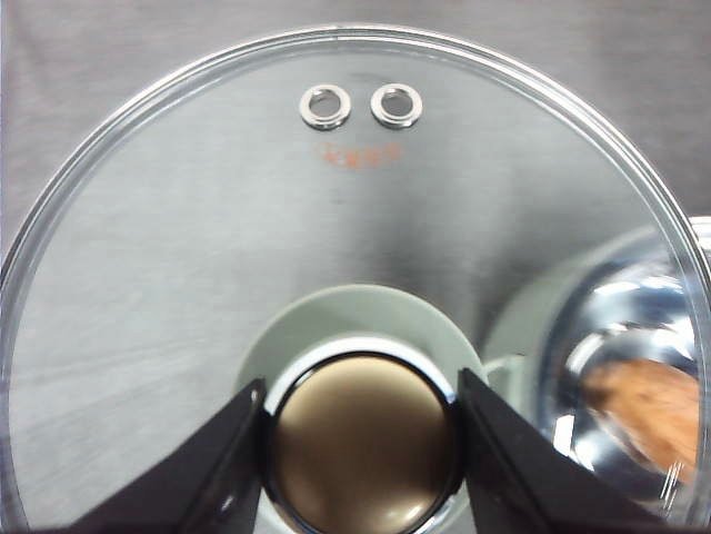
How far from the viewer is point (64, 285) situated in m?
0.444

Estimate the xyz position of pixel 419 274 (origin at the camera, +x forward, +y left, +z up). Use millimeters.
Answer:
(445, -44, -7)

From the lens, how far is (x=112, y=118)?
6.21 inches

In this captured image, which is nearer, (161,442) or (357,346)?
(357,346)

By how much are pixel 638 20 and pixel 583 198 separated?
199 millimetres

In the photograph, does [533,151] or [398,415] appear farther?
[533,151]

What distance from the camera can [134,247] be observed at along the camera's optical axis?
452 mm

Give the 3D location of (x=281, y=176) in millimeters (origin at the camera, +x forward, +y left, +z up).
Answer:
(467, 82, 83)

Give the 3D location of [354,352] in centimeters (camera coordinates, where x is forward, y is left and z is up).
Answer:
(10.7, 0.3, -1.8)

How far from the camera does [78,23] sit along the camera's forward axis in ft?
1.655

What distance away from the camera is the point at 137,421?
0.417 m

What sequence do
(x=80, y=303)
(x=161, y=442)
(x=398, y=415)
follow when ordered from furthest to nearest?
(x=80, y=303) > (x=161, y=442) > (x=398, y=415)

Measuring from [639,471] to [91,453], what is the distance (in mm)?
424

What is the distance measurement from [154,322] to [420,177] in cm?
26.7

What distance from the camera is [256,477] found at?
0.105m

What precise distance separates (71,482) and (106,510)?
1.345ft

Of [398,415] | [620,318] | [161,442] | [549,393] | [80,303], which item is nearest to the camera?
[398,415]

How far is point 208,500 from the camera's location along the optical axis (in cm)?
8.2

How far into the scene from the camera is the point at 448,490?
102mm

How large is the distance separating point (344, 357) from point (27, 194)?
479 mm

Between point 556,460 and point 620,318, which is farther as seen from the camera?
point 620,318

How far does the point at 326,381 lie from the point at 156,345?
372mm

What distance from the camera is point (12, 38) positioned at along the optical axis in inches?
19.74
